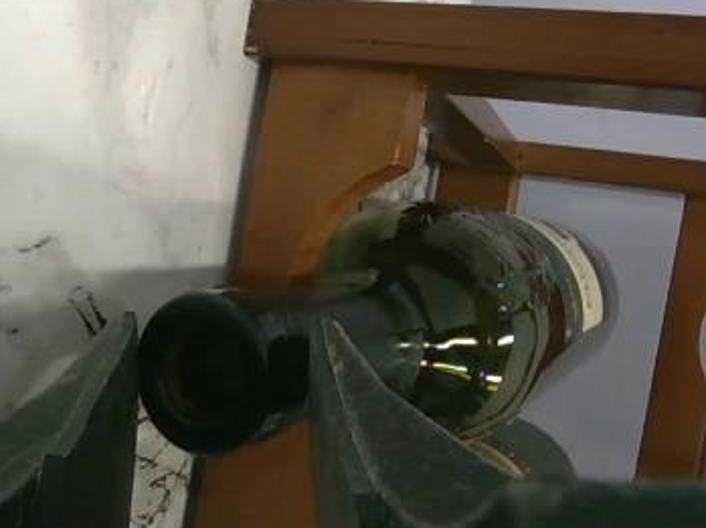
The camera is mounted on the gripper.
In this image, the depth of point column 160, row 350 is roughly 14.2 cm.
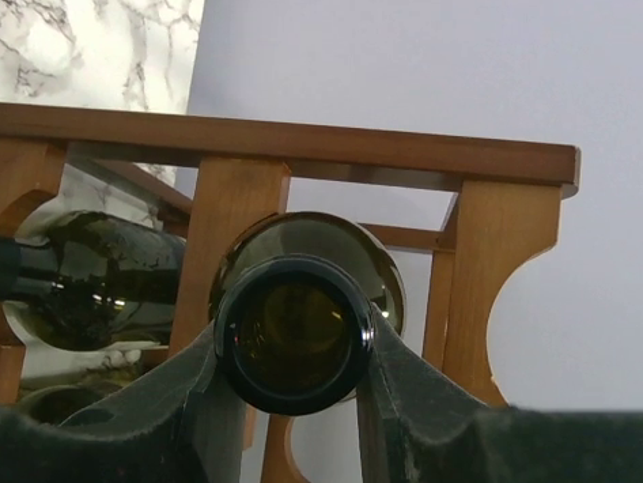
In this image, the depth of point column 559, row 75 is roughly 47.0 cm.
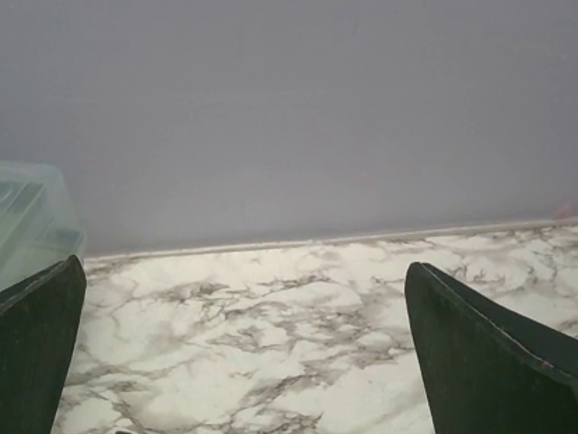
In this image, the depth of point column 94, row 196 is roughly 72.9 cm.
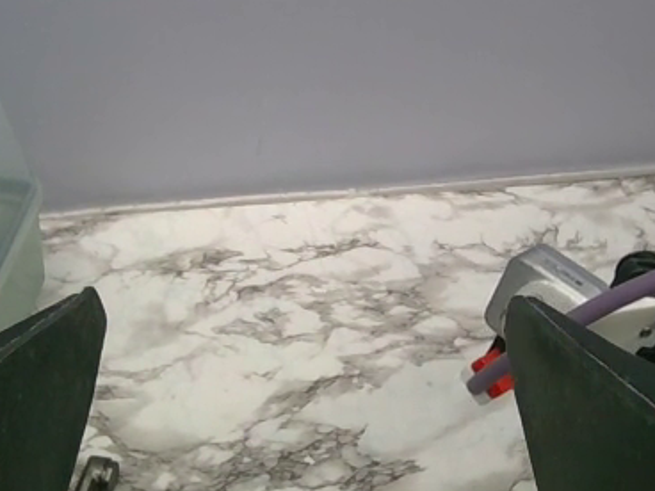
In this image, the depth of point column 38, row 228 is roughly 59.8 cm.
